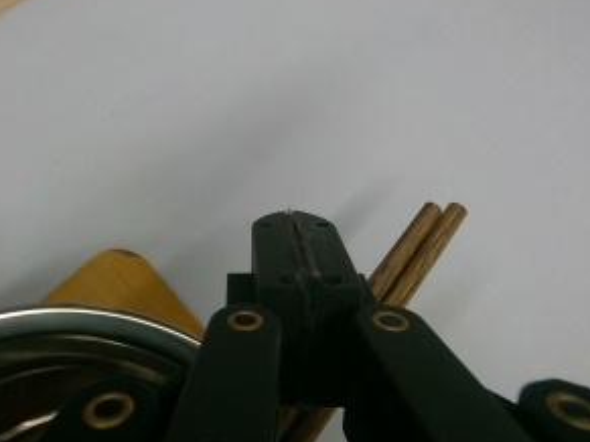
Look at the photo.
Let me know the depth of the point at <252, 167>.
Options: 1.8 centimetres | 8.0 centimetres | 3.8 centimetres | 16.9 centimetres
16.9 centimetres
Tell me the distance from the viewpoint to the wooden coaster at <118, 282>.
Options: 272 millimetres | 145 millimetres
145 millimetres
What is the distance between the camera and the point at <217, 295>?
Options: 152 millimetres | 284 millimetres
152 millimetres
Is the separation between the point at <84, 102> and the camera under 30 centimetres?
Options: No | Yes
Yes
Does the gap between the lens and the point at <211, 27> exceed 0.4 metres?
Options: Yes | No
No
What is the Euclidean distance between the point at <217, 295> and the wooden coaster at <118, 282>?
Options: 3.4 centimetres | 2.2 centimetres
3.4 centimetres
